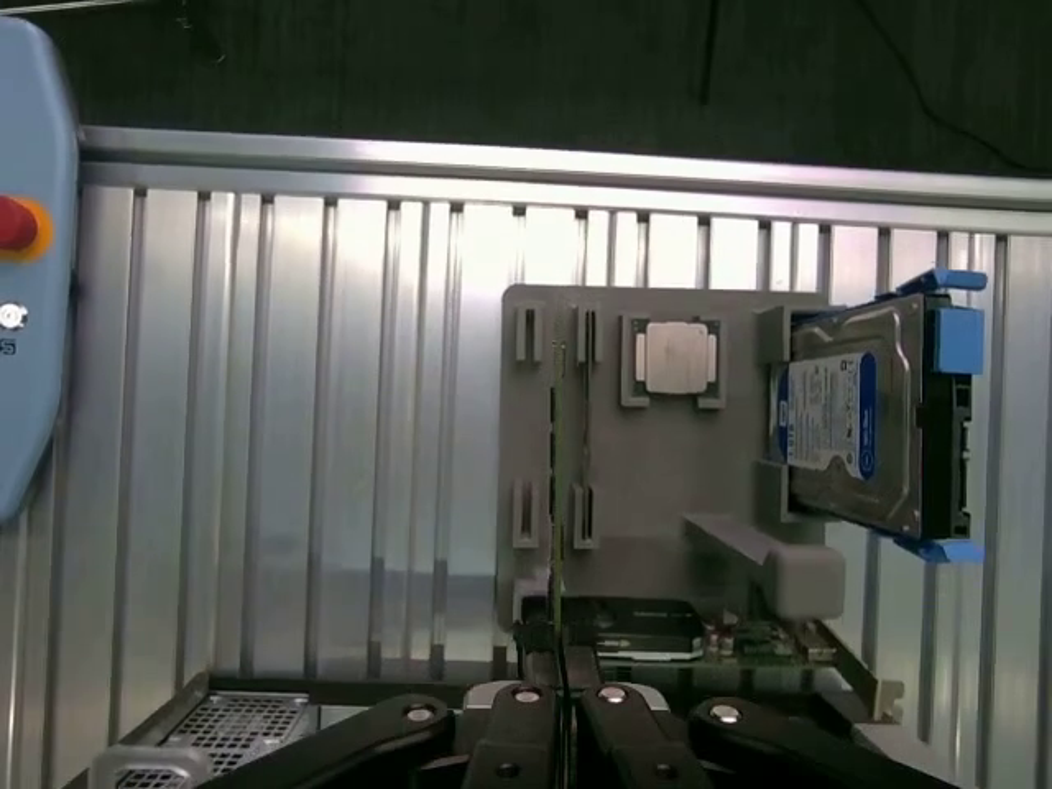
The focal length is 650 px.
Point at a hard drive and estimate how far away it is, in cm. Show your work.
Location: (872, 406)
Edges: (865, 525), (881, 301)
Size in the image = √((881 − 865)² + (525 − 301)²) = 225 px
True size ≈ 10.3 cm
Depth = focal length × true size / size in the image = 650 × 10.3 / 225 = 29.8 cm
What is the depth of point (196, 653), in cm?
40.1
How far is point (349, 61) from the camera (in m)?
1.238
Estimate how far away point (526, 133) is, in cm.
124.9
